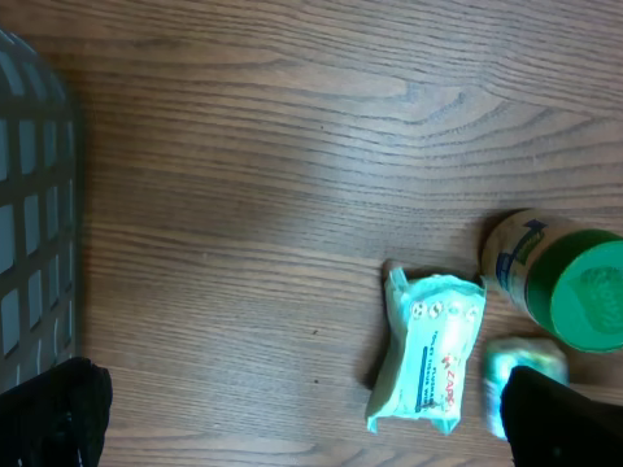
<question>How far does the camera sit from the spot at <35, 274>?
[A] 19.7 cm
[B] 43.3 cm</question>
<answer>[A] 19.7 cm</answer>
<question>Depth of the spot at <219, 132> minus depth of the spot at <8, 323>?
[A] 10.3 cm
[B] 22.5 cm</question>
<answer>[A] 10.3 cm</answer>
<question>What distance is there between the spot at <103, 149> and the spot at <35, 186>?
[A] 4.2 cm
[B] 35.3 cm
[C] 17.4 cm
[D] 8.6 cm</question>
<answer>[D] 8.6 cm</answer>
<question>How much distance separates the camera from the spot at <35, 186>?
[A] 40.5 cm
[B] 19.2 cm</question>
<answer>[B] 19.2 cm</answer>
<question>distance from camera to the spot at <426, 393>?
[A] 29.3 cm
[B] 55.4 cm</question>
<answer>[A] 29.3 cm</answer>
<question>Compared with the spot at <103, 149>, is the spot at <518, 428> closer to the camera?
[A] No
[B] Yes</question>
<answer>[B] Yes</answer>
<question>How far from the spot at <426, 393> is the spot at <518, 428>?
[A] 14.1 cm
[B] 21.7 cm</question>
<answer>[B] 21.7 cm</answer>
